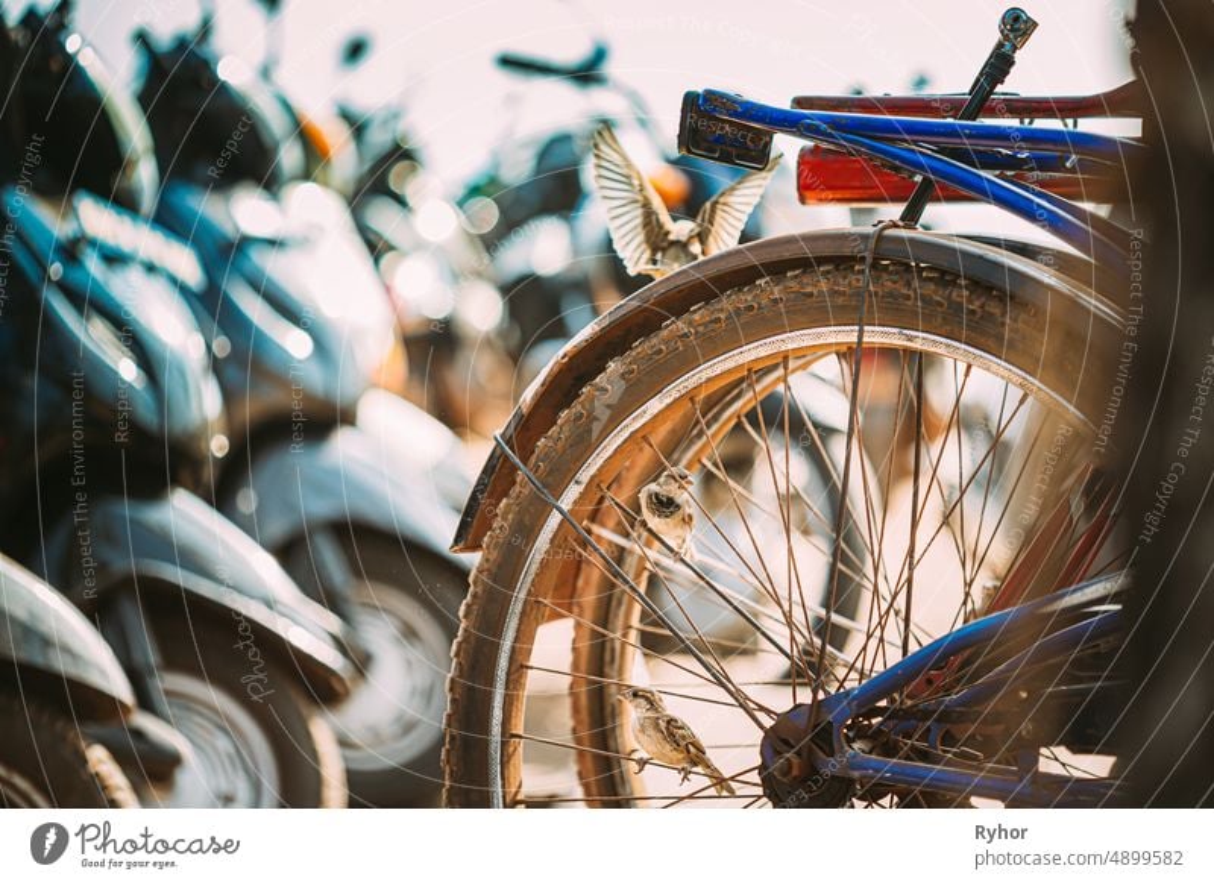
Q1. Need depth of the bicycle mudguard at pixel (730, 278) from the camera. Answer in m. Number only.
A1. 1.37

